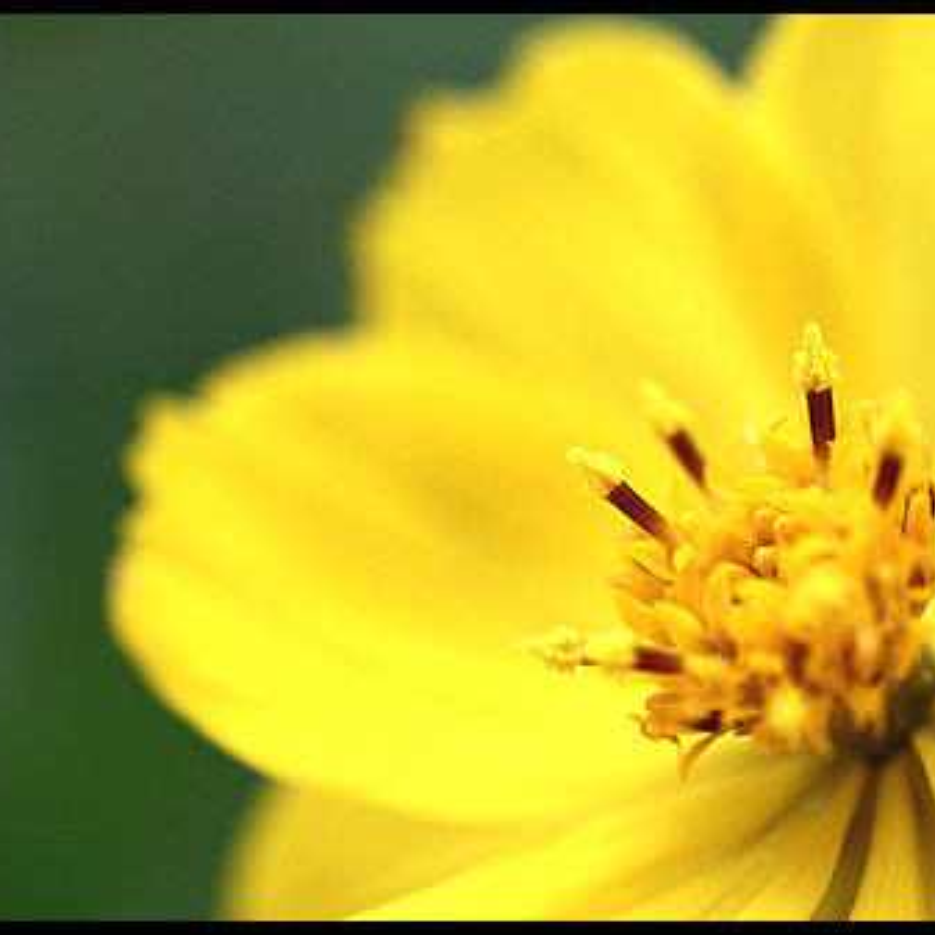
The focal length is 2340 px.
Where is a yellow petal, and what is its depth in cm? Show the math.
Position in the image: (564, 853)
Endpoints: (231, 875), (842, 830)
Span in the image = √((842 - 231)² + (875 - 830)²) = 613 px
Real span ≈ 1.5 cm
Depth = focal length × real span / span in the image = 2340 × 1.5 / 613 = 5.7 cm
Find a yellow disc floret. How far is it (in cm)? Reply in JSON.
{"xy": [781, 575], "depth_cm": 5.6}
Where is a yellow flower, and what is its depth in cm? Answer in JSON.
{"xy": [708, 292], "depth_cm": 6.8}
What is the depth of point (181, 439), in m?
0.069
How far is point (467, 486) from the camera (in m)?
0.068
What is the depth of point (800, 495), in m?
0.057
